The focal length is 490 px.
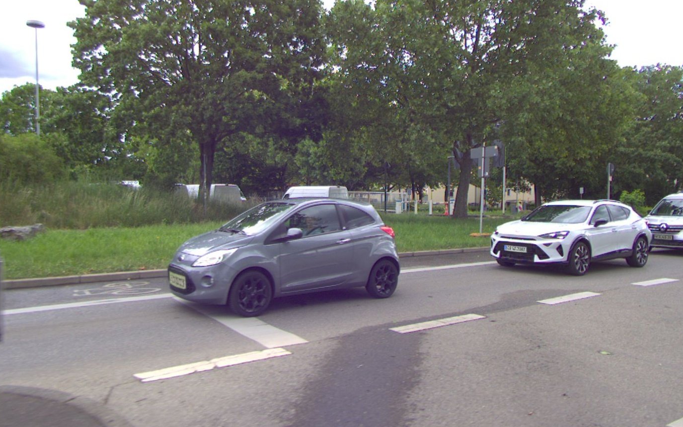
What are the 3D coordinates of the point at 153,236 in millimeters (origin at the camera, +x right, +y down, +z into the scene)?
(-4291, 507, 10816)

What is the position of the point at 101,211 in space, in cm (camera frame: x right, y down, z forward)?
(-848, -7, 1650)

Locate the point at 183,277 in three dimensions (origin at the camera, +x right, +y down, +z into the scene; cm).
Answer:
(-202, 78, 607)

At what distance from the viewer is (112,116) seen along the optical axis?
19.1 metres

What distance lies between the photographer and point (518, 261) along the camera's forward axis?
11.6m

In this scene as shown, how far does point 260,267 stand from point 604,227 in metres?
8.43

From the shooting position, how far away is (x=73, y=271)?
793 cm

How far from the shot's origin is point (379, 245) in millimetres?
7521

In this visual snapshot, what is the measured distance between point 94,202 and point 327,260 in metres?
13.2

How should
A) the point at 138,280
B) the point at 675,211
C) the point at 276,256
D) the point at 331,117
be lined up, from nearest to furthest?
the point at 276,256, the point at 138,280, the point at 675,211, the point at 331,117

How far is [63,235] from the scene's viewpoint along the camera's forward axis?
990 cm

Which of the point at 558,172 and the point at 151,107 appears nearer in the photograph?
the point at 151,107

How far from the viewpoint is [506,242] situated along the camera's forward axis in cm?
1069

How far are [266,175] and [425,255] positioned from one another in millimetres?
49478

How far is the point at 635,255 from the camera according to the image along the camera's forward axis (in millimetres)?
12406

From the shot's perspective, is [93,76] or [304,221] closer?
[304,221]

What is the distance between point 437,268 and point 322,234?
13.9 feet

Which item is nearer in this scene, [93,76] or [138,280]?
[138,280]

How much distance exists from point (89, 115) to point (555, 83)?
1962 centimetres

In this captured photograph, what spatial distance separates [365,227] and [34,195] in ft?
43.6

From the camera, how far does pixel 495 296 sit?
767 cm

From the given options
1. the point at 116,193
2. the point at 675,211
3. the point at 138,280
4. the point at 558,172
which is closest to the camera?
the point at 138,280

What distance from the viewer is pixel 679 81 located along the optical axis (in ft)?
182
